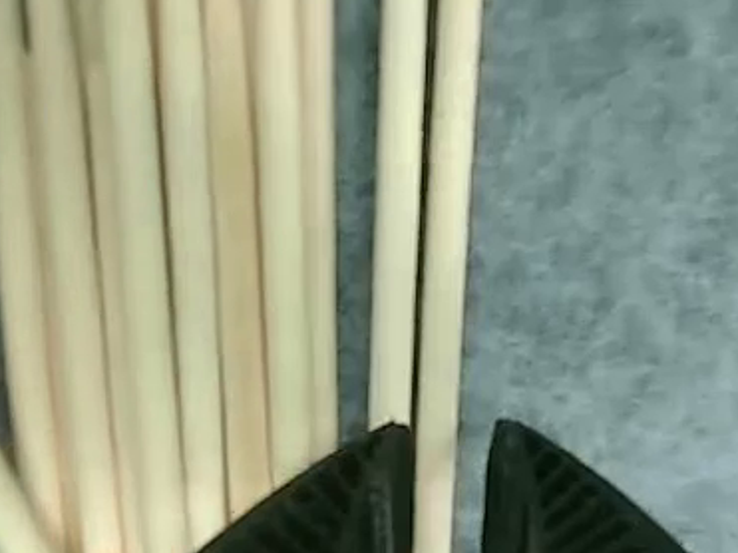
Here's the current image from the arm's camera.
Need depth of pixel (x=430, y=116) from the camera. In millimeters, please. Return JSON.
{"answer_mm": 123}
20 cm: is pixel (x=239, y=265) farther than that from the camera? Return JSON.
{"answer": false}
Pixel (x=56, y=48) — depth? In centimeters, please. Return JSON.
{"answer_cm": 12.2}
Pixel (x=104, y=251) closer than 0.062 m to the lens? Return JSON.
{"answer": false}
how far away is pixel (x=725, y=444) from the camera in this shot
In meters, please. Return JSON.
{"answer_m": 0.129}
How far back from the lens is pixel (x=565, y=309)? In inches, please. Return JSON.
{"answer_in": 5.0}
